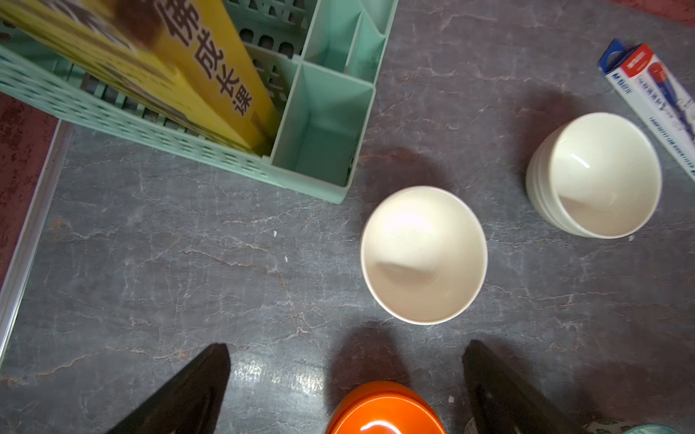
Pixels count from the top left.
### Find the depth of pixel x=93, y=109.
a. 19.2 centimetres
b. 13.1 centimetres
a. 19.2 centimetres

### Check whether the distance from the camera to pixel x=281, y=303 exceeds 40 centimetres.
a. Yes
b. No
b. No

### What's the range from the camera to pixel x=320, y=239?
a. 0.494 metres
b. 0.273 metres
b. 0.273 metres

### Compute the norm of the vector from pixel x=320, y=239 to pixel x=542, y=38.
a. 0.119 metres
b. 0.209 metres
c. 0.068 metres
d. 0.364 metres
d. 0.364 metres

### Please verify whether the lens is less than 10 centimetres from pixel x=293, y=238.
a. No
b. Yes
a. No

